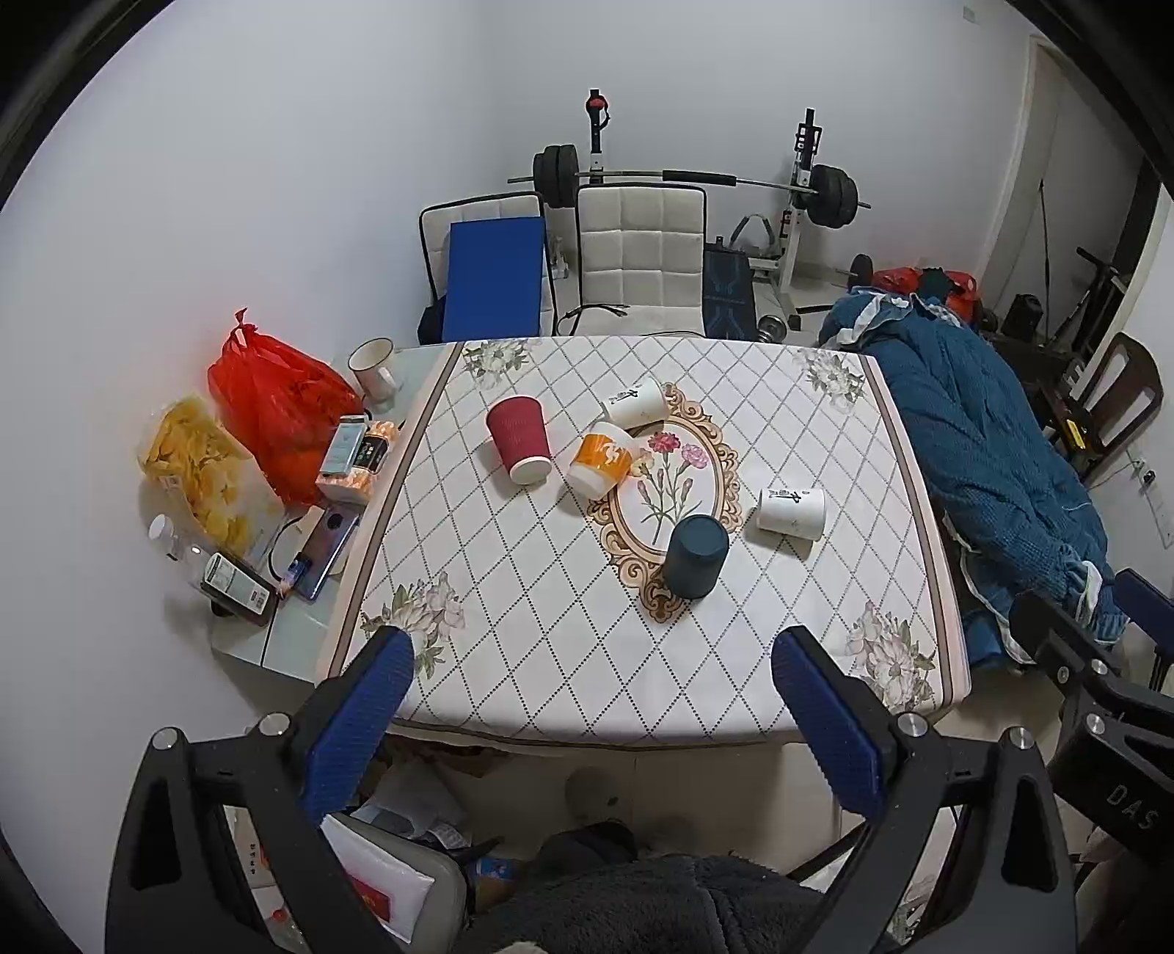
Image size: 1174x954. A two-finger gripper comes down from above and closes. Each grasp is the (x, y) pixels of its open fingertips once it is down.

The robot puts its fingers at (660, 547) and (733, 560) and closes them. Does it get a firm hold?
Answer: Yes

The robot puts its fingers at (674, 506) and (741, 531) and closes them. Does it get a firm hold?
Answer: No

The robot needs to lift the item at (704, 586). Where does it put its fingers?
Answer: [[662, 539], [733, 562]]

